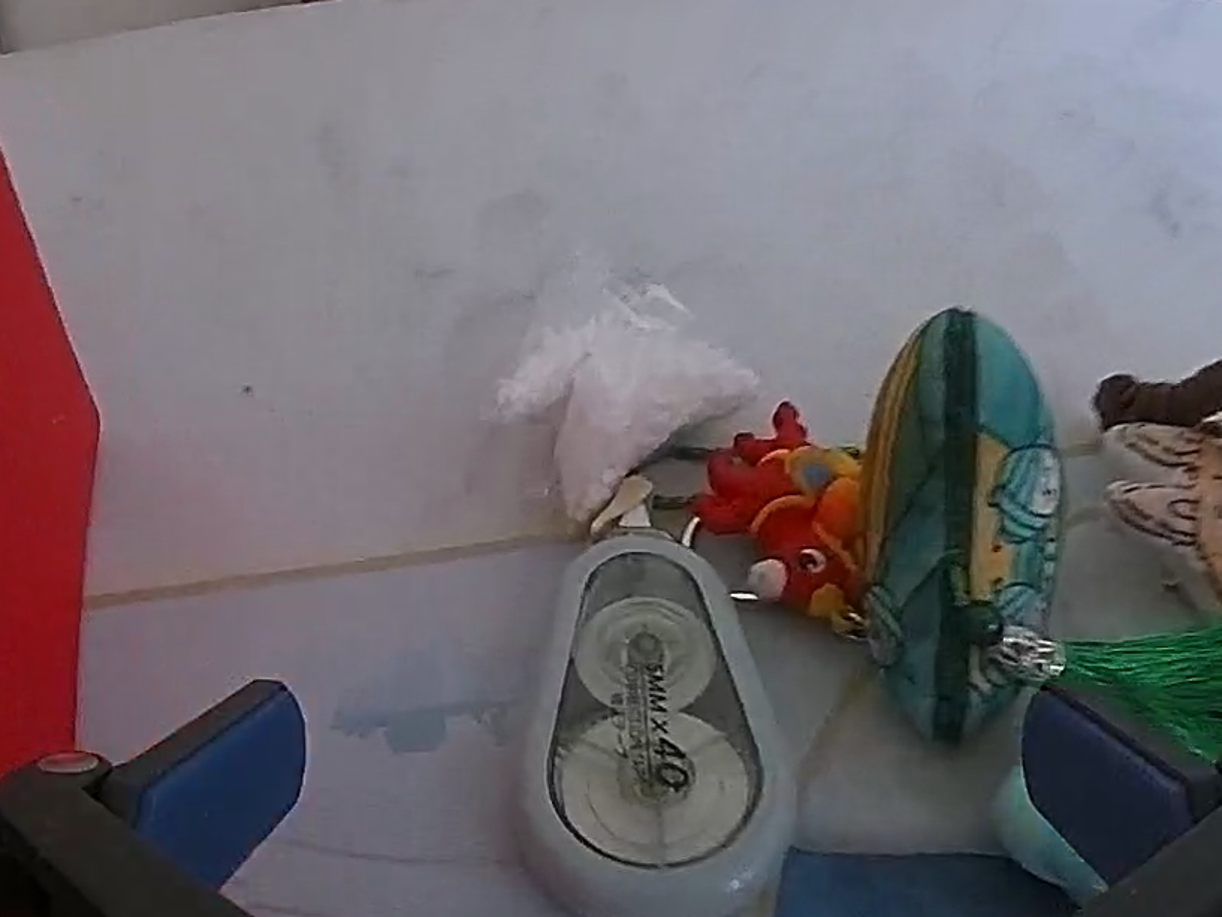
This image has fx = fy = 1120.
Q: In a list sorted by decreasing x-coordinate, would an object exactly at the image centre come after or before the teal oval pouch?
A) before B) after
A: B
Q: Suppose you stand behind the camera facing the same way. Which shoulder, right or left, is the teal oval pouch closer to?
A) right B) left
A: A
